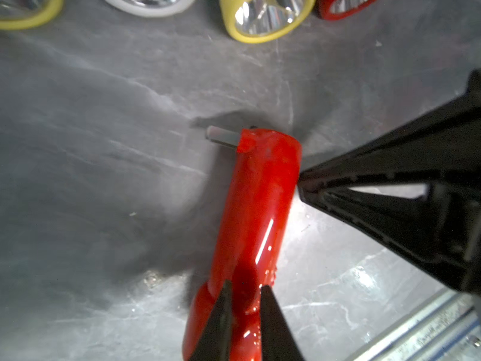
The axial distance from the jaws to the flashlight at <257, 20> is 7.8 centimetres.
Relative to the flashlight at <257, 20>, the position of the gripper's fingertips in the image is lower.
